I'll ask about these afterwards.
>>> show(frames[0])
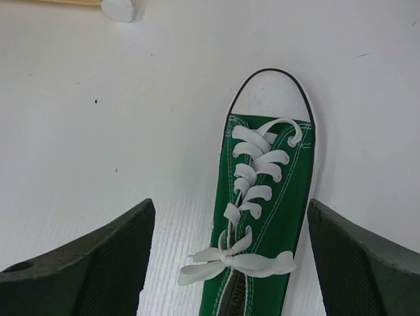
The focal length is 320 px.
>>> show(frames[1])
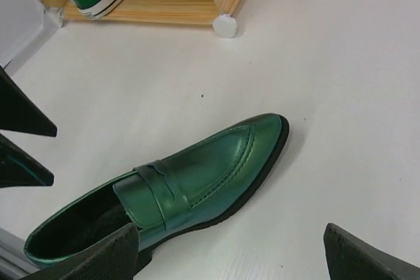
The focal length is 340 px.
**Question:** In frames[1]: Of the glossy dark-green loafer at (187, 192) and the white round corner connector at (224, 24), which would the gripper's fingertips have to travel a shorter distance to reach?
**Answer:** The glossy dark-green loafer

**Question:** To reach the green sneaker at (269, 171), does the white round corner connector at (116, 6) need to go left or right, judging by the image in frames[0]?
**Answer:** Right

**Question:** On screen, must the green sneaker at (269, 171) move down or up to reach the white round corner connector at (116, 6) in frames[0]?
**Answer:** Up

